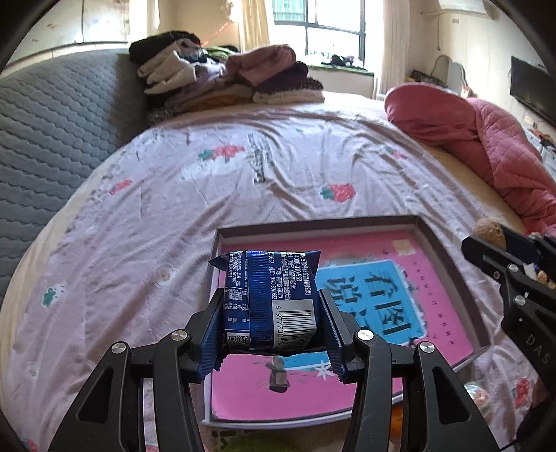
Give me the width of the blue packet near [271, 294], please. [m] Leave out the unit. 0.048
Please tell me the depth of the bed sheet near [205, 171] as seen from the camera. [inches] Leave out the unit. 16.6
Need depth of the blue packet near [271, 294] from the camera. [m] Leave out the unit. 0.104
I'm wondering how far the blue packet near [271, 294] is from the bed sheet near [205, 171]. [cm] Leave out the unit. 38.8
